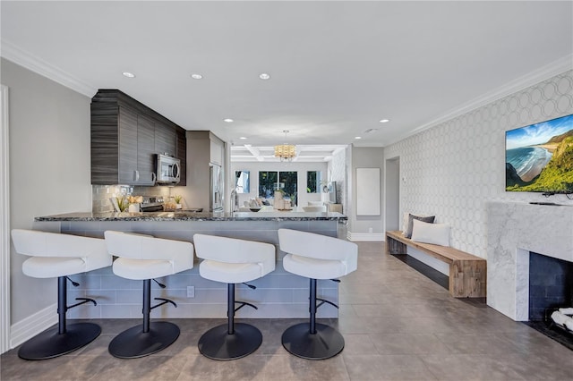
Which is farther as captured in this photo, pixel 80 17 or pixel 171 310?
pixel 171 310

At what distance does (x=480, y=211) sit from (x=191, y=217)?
3520 millimetres

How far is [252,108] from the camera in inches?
145

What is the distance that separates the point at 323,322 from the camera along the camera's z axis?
2.63 m

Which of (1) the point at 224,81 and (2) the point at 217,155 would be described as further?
(2) the point at 217,155

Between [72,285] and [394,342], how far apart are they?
10.3 ft

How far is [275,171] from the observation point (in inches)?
468

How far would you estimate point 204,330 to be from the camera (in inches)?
98.1

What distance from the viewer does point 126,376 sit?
1894mm

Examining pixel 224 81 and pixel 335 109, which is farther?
pixel 335 109

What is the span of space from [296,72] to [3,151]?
2.58 metres

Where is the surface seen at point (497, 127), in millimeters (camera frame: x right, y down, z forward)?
(2518, -754, 3160)

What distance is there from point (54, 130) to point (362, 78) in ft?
10.3

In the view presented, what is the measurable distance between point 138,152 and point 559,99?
474cm

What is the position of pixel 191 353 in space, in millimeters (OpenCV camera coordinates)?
(-774, 1327, 2148)

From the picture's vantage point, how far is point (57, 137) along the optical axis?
2660 millimetres

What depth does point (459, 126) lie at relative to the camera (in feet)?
12.6

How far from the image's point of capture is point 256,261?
2168 millimetres

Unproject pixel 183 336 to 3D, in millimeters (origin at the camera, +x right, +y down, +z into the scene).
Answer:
(-931, 1318, 2383)

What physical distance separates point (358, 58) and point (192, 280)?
104 inches

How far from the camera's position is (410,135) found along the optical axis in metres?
5.35

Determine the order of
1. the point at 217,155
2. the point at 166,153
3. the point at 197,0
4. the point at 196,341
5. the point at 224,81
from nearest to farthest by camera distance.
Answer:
the point at 197,0
the point at 196,341
the point at 224,81
the point at 166,153
the point at 217,155

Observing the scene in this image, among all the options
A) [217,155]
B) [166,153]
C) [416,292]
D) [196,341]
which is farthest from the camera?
[217,155]
